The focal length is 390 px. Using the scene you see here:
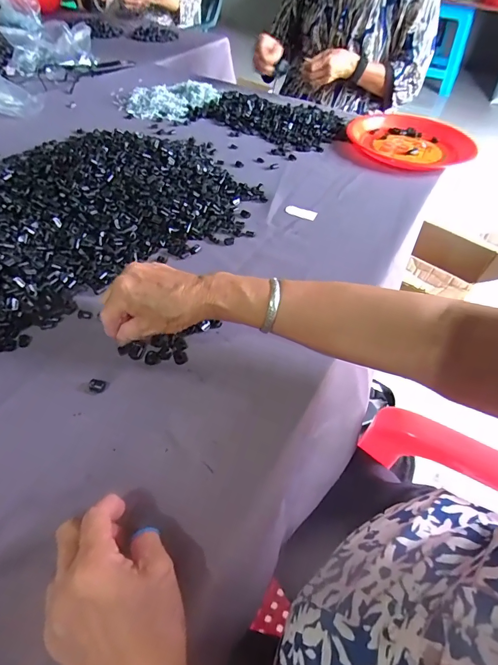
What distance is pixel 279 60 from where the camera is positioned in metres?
1.03

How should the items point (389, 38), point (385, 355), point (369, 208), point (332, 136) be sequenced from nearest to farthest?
point (385, 355), point (369, 208), point (332, 136), point (389, 38)

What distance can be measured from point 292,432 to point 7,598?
27.5cm

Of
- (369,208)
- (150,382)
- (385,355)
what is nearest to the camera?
(385,355)

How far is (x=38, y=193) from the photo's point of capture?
545mm

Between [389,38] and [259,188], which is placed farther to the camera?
[389,38]

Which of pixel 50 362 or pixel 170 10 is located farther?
pixel 170 10

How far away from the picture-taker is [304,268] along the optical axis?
1.913 feet

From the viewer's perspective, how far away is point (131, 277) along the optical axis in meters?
0.38

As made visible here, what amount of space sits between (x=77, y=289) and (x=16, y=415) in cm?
17.3

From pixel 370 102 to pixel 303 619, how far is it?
1190 millimetres

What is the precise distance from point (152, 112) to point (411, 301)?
79.0 centimetres

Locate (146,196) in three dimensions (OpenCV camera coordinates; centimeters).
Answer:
(-15.1, -20.0, 57.4)

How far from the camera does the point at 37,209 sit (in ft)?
1.74

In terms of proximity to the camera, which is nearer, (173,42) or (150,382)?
(150,382)

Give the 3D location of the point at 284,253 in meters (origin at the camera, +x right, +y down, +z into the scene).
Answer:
(0.053, -0.116, 0.581)

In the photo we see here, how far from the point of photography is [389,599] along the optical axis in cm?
27.0

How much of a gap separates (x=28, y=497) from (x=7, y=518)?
0.02m

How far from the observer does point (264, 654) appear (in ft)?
1.31

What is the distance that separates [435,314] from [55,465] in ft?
1.17

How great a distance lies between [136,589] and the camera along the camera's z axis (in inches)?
9.57

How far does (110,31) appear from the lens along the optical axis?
1.39m

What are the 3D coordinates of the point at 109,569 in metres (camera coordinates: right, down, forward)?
(-0.087, 0.147, 0.244)
